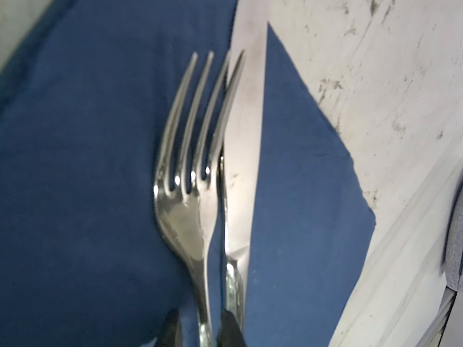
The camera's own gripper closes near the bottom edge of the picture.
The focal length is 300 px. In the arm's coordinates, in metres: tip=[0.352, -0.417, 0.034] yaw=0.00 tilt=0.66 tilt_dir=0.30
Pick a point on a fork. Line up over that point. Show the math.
Fork: pixel (185, 180)
Spot straight below the gripper: (188, 316)
Gap right in the image ~ 0.000 m
Gap up in the image ~ 0.045 m
Image right, in the arm's axes = (cos(yaw), sin(yaw)) = (cos(0.00), sin(0.00)) = (1.000, 0.000)
Image up, in the arm's axes = (-sin(yaw), cos(yaw)) = (0.000, 1.000)
Move = gap right * image right + gap up * image up = 0.000 * (1.000, 0.000) + 0.045 * (0.000, 1.000) = (0.000, 0.045) m
New position = tip + move = (0.352, -0.417) + (0.000, 0.045) = (0.352, -0.372) m
Length of the move = sqrt(0.000**2 + 0.045**2) = 0.045 m
Lined up before moving (within 0.02 m)? 0.045 >= 0.02, so no
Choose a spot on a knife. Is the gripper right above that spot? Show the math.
Knife: pixel (246, 79)
Spot straight below the gripper: (188, 316)
Gap right in the image ~ 0.022 m
Gap up in the image ~ 0.071 m
Image right, in the arm's axes = (cos(yaw), sin(yaw)) = (cos(0.00), sin(0.00)) = (1.000, 0.000)
Image up, in the arm's axes = (-sin(yaw), cos(yaw)) = (0.000, 1.000)
Move = gap right * image right + gap up * image up = 0.022 * (1.000, 0.000) + 0.071 * (0.000, 1.000) = (0.022, 0.071) m
New position = tip + move = (0.352, -0.417) + (0.022, 0.071) = (0.374, -0.346) m
Length of the move = sqrt(0.022**2 + 0.071**2) = 0.074 m
Lined up (within 0.02 m)? 0.074 >= 0.02, so no
